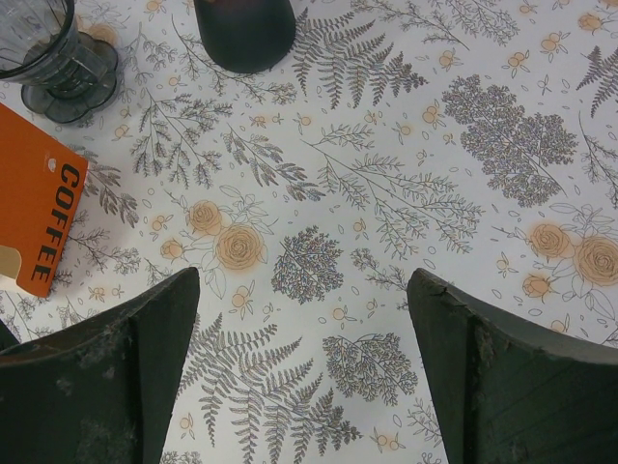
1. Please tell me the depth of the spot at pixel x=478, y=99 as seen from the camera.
Its depth is about 13.1 in.
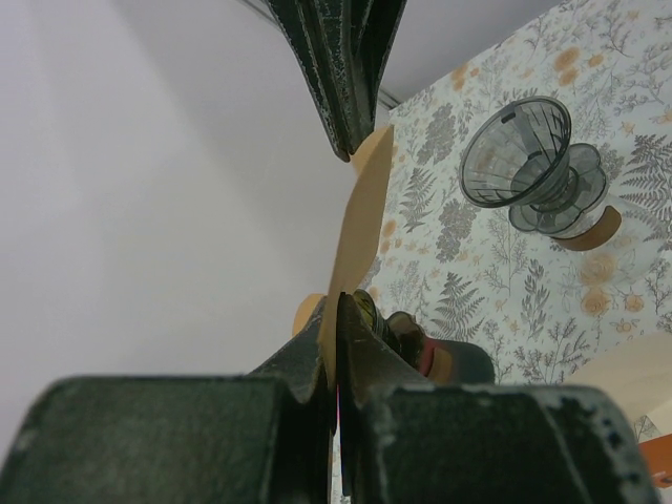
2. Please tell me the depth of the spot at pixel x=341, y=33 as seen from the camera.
Its depth is about 5.0 in.
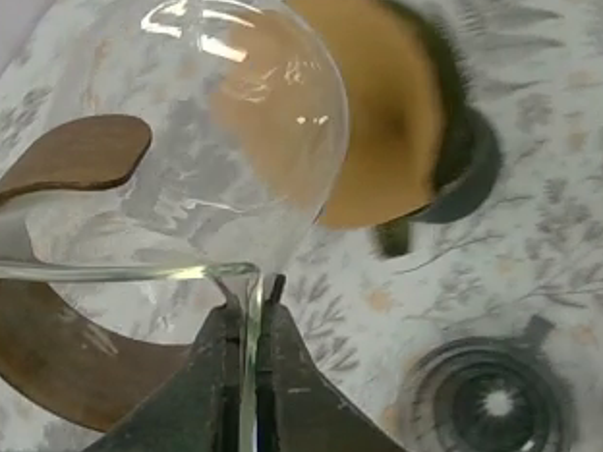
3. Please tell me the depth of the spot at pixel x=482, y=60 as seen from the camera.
Its depth is about 21.4 in.
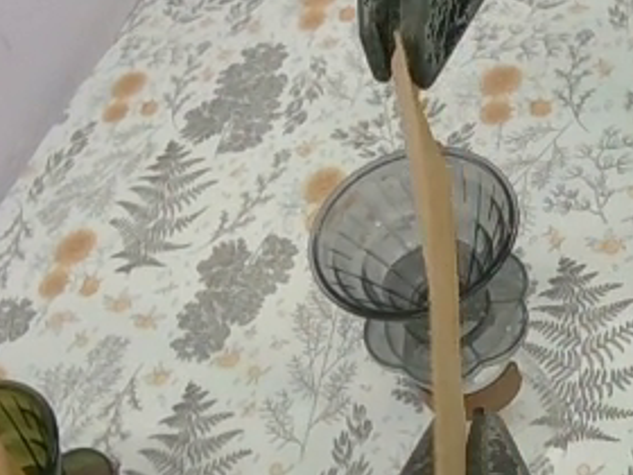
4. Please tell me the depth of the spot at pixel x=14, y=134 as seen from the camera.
Its depth is about 38.0 in.
